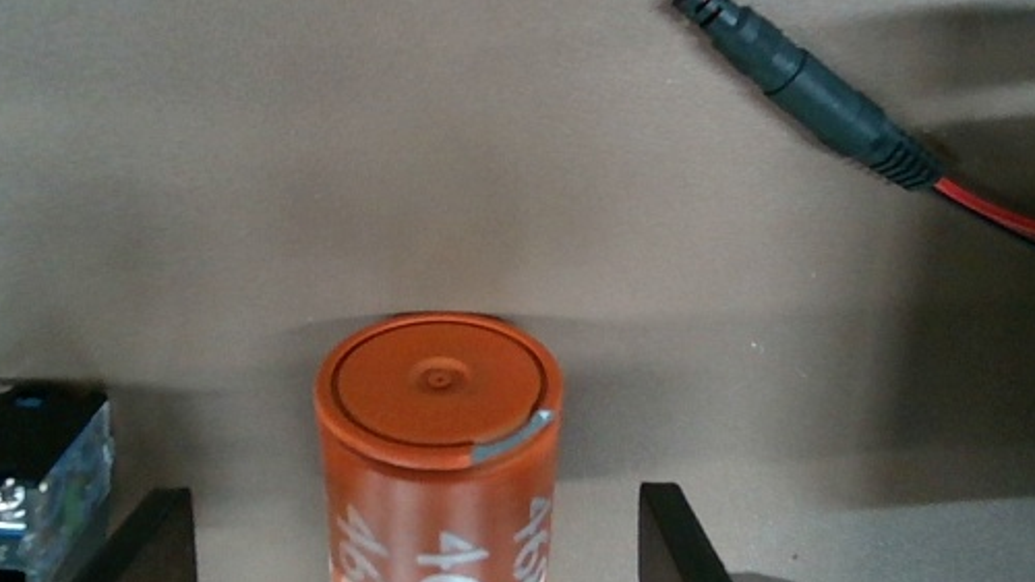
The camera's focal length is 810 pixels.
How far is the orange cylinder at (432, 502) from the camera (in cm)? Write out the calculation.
Real size ~ 4.0 cm
Endpoints: (330, 502), (551, 502)
Size in pixels = 551 - 330 = 221 px
Depth = focal length * real size / size in pixels = 810 * 4.0 / 221 = 14.7 cm
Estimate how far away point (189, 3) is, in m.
0.140
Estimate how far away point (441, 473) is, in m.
0.132
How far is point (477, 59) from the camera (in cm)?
14.5
